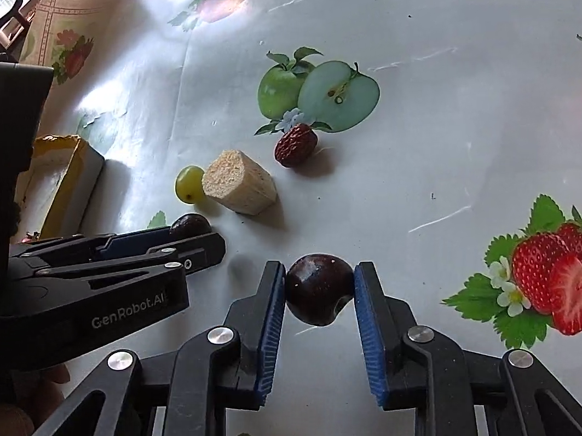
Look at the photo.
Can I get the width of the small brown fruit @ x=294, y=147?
2.9 cm
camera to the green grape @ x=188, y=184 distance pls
21.8 cm
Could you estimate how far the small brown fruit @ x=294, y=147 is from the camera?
20.8 cm
